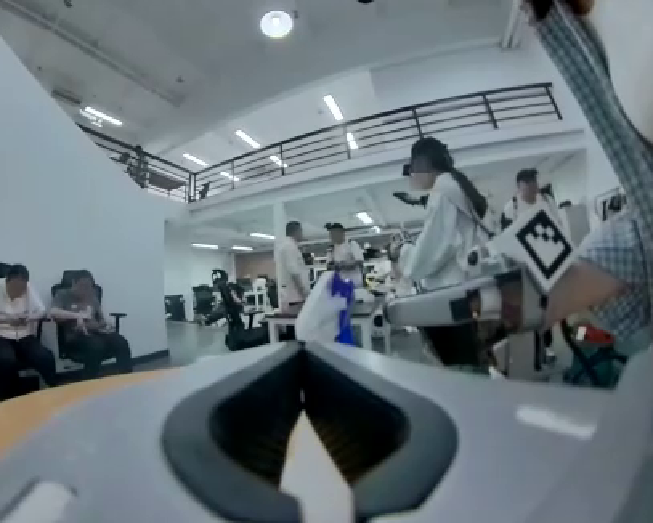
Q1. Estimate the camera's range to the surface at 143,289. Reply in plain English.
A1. The surface at 143,289 lies at roughly 220 centimetres from the camera.

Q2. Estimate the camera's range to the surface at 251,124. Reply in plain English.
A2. The surface at 251,124 lies at roughly 477 centimetres from the camera.

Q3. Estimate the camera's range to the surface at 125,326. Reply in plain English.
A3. The surface at 125,326 lies at roughly 193 centimetres from the camera.

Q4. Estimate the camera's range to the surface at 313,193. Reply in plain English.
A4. The surface at 313,193 lies at roughly 345 centimetres from the camera.

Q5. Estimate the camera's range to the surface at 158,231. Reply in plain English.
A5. The surface at 158,231 lies at roughly 249 centimetres from the camera.

